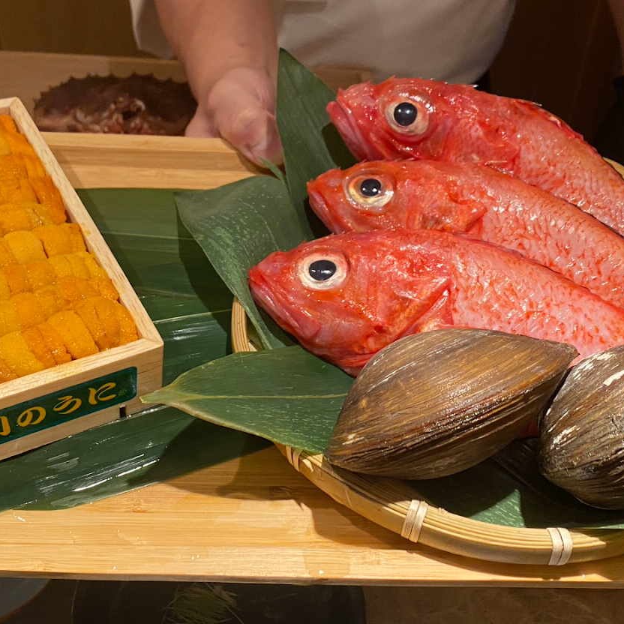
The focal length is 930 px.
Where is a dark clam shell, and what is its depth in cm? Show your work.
Pixel: (445, 401)
Edges: (328, 447), (575, 351)
Span in pixels = √((575 - 328)² + (447 - 351)²) = 265 px
True span ≈ 9.4 cm
Distance = focal length × true span / span in pixels = 930 × 9.4 / 265 = 33.0 cm
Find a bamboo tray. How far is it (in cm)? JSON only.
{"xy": [131, 529], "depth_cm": 36.7}
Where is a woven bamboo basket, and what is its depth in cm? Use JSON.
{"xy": [463, 528], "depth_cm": 33.0}
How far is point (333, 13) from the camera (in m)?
0.69
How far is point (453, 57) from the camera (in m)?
0.71
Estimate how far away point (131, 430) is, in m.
0.41
